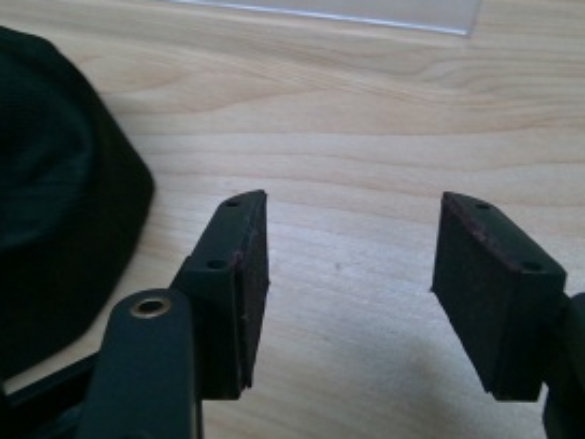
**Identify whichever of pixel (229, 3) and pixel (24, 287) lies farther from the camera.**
Pixel (229, 3).

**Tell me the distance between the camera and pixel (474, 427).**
11.9 centimetres.

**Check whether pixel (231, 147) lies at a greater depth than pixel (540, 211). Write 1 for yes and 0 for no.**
1

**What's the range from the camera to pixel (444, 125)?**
16.9 centimetres.

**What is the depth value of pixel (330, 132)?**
17.6 centimetres.

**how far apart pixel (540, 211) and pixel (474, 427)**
7.1 centimetres.

